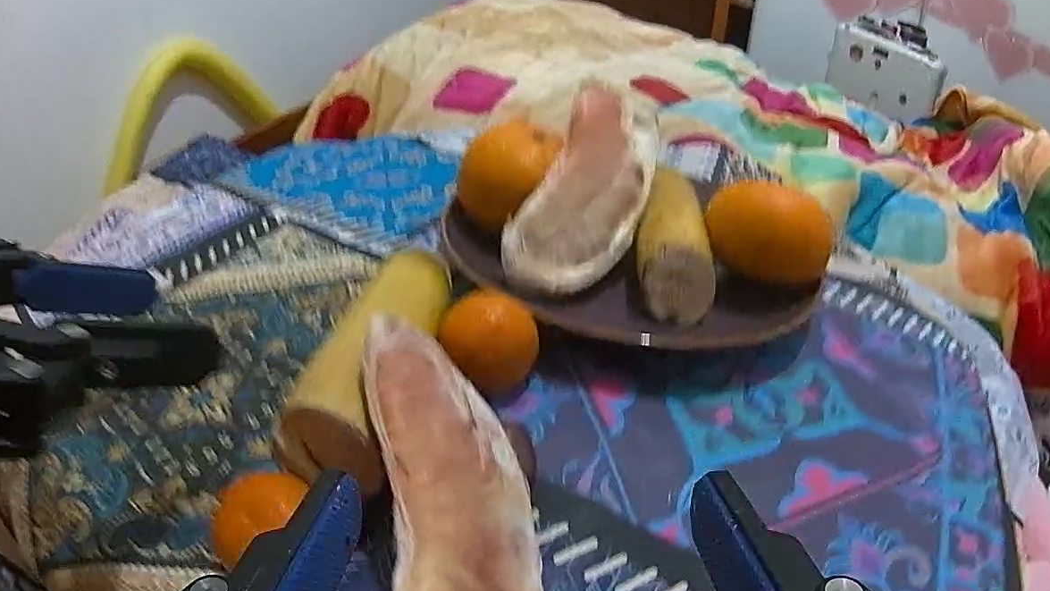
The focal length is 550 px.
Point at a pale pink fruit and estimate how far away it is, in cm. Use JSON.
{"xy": [584, 207], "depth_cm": 23.8}
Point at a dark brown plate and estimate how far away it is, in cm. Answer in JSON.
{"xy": [718, 324], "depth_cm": 22.8}
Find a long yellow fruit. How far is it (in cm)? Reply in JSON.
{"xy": [351, 358], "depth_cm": 15.5}
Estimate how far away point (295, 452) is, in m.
0.139
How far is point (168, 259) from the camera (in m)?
0.274
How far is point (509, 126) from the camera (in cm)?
26.5
